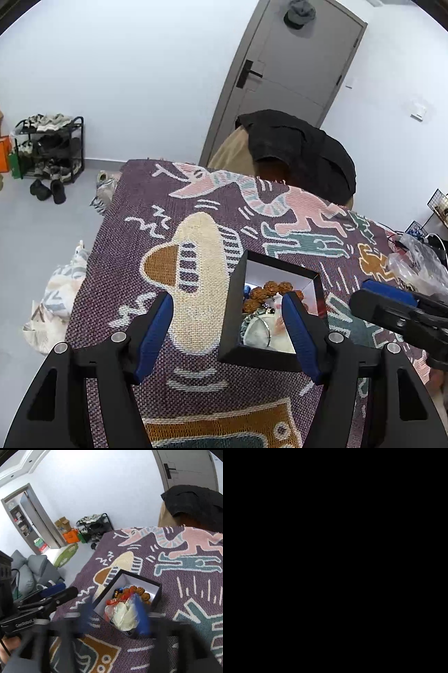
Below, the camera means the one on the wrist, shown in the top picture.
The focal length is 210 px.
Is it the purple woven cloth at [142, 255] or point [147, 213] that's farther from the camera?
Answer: point [147, 213]
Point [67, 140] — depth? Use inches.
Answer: ~46.6 in
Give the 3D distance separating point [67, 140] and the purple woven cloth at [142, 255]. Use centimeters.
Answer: ~157.3 cm
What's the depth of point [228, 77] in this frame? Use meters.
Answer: ~1.269 m
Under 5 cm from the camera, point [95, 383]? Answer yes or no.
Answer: no
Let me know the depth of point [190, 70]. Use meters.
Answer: ~1.210 m
